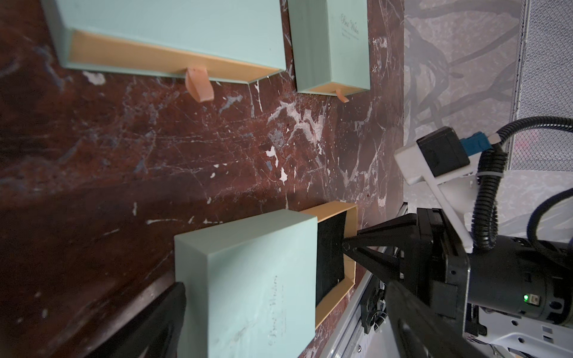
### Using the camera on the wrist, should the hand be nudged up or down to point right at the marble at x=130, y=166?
Up

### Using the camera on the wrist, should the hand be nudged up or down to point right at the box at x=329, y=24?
Up

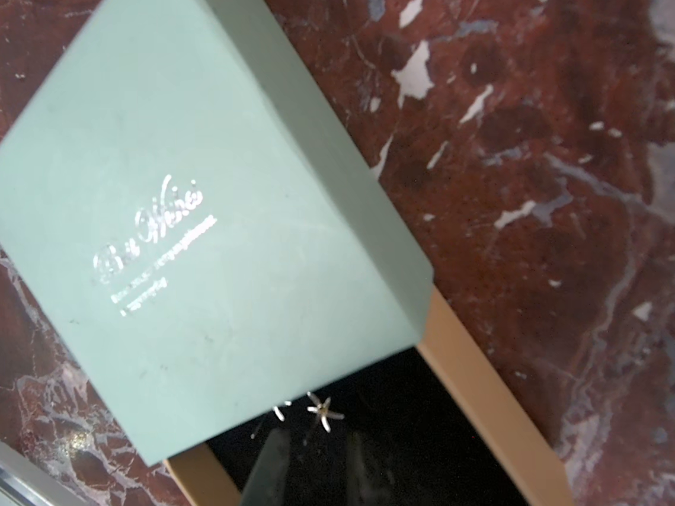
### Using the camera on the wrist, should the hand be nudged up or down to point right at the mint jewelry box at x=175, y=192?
Up

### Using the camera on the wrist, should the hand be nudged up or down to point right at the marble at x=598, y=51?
Up

